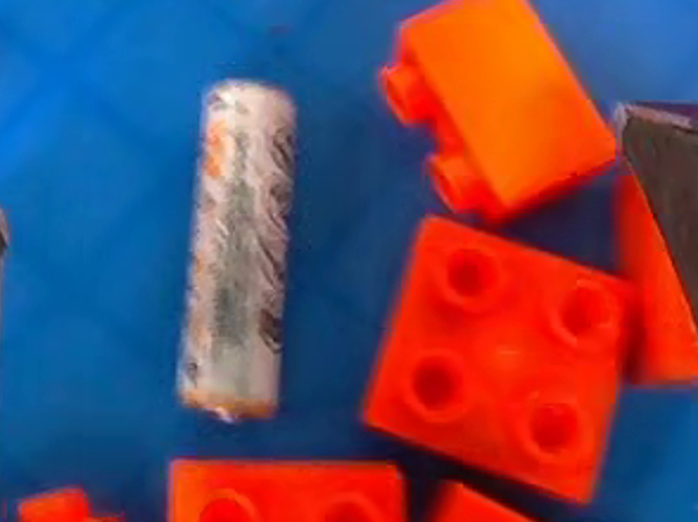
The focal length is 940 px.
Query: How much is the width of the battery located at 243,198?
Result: 1.3 centimetres.
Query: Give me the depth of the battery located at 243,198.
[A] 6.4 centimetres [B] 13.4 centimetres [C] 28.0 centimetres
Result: B
